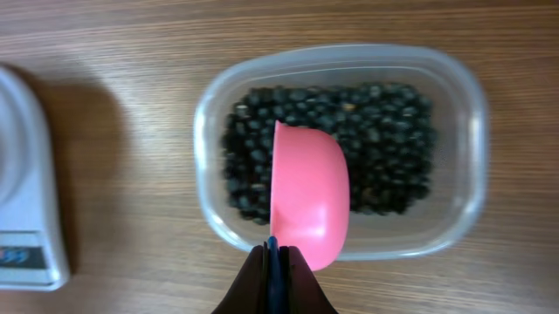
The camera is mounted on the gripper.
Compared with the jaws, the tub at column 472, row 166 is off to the right.
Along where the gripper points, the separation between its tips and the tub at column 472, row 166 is 64 millimetres.
